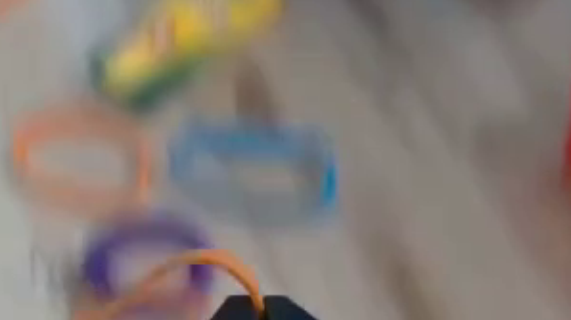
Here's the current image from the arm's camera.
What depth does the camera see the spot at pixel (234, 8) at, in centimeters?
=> 30.6cm.
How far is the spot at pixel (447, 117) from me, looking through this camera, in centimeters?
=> 28.6cm.
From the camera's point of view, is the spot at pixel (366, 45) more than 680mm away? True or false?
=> False.
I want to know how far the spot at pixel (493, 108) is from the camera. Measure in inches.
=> 11.3in.
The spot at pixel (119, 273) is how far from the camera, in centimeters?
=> 25.3cm.
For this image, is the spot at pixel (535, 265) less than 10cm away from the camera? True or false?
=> False.
